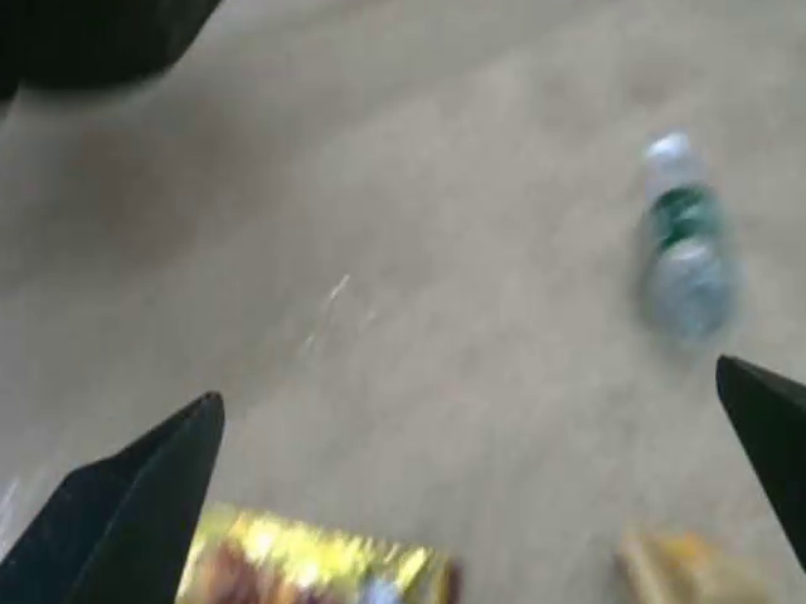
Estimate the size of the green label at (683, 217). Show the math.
Real size: about 3.5 cm
Edge pixels: (676, 189), (689, 236)
Size in the image = sqrt((689 - 676)^2 + (236 - 189)^2) = 49 px
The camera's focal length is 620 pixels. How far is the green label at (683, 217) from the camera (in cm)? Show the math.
Distance = focal length * real size / size in the image = 620 * 3.5 / 49 = 44.3 cm
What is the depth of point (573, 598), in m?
0.34
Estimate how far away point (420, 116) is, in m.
0.60
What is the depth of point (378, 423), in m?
0.39
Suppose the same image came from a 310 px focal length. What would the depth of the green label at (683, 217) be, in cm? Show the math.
Distance = focal length * real size / size in the image = 310 * 3.5 / 49 = 22.1 cm
